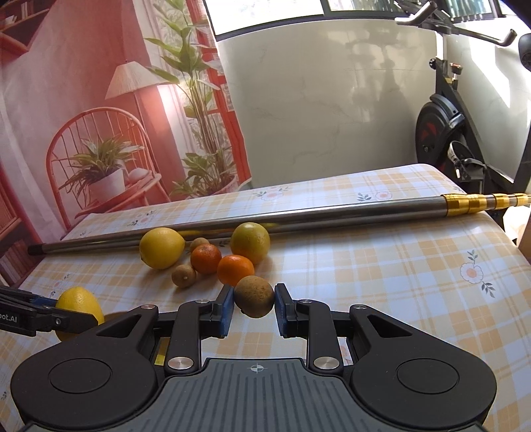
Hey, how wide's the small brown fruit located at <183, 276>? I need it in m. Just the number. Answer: 0.03
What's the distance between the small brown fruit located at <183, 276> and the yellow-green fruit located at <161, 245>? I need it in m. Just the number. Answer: 0.06
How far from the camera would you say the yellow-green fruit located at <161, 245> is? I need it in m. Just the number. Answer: 0.30
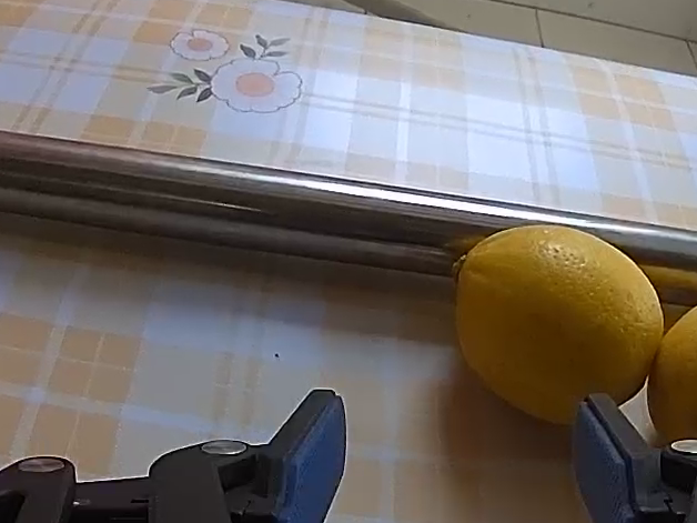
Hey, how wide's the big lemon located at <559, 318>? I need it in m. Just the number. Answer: 0.06
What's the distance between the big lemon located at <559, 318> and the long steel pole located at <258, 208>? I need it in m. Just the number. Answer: 0.10
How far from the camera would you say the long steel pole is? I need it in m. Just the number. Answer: 0.26
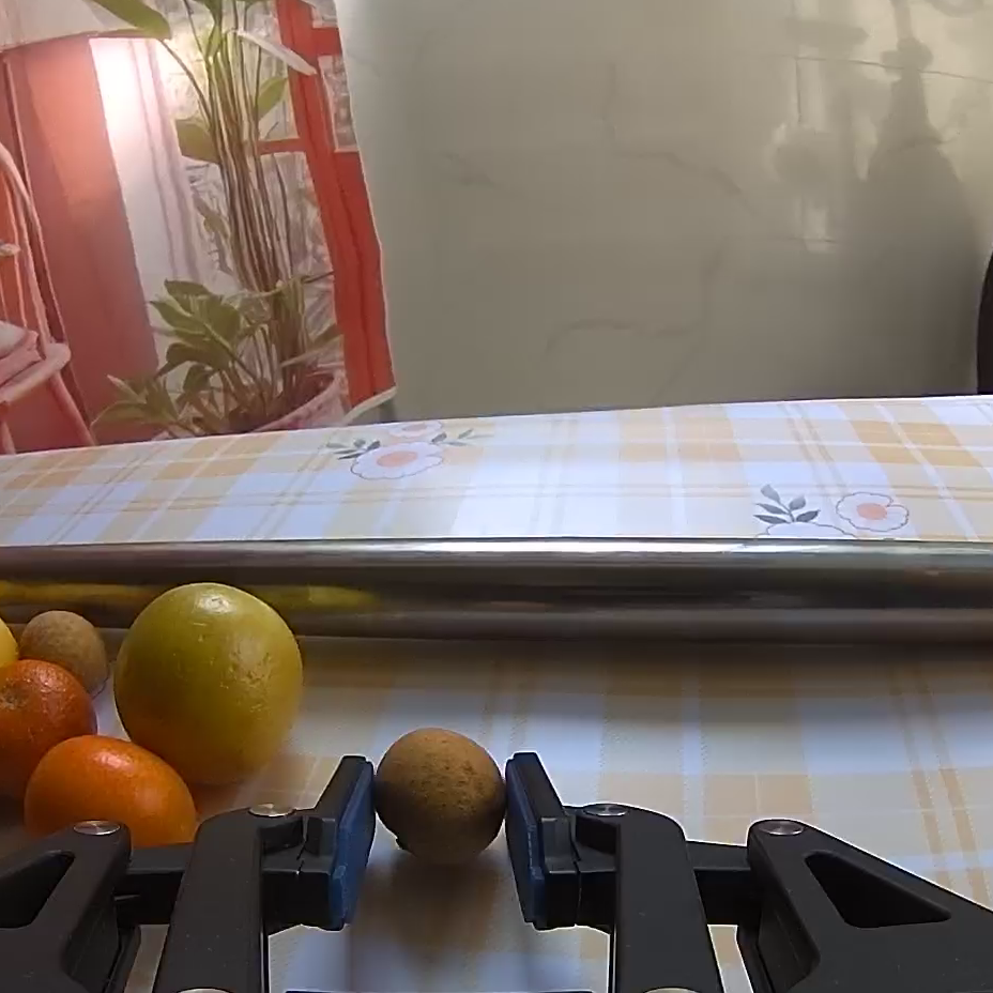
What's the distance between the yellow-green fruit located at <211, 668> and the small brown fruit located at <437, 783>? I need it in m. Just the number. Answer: 0.07
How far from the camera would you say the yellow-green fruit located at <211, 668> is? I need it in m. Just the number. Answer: 0.17
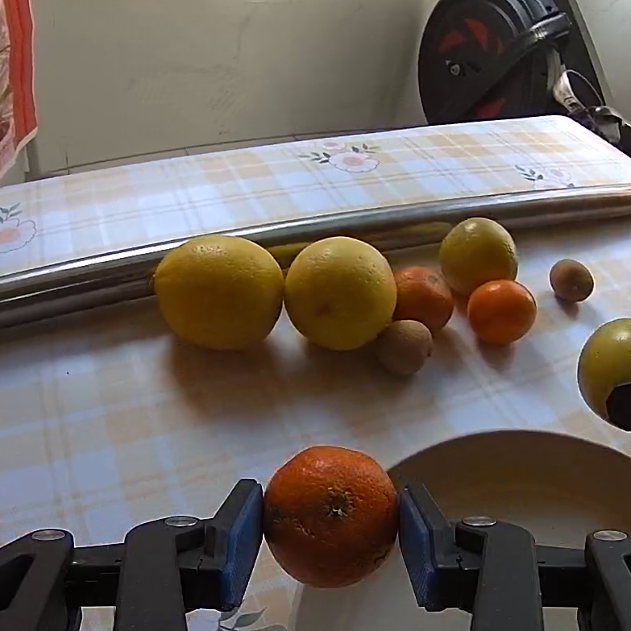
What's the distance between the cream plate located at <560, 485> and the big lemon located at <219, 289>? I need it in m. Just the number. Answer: 0.18
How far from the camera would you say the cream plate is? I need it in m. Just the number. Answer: 0.25
